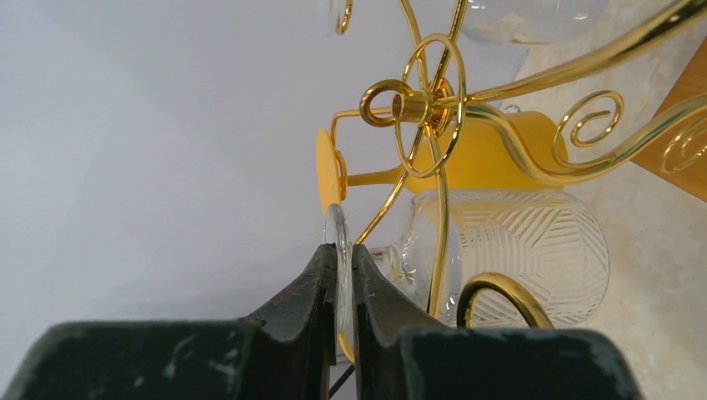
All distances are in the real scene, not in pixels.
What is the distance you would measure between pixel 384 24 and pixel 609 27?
25.0 centimetres

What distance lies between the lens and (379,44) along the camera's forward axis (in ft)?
1.475

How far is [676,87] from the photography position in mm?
318

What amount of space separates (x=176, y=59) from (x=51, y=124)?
6.80 inches

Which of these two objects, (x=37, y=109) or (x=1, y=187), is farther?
(x=1, y=187)

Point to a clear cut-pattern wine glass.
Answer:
[517, 250]

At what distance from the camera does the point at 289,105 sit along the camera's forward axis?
47.7 centimetres

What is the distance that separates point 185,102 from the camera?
44.2 cm

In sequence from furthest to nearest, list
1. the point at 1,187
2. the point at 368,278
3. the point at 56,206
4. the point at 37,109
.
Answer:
the point at 56,206 → the point at 1,187 → the point at 37,109 → the point at 368,278

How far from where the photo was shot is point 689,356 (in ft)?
1.071

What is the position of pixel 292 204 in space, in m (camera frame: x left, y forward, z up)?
(0.102, 0.598, -0.004)

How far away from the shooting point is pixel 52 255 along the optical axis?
551mm

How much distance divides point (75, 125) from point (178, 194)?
5.92 inches

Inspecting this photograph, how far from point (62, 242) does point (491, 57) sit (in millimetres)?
684

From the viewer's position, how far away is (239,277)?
69.3cm

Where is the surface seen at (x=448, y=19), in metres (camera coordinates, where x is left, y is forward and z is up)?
(-0.118, 0.445, 0.228)

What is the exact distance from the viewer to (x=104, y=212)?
0.522 m

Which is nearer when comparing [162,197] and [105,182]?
[105,182]
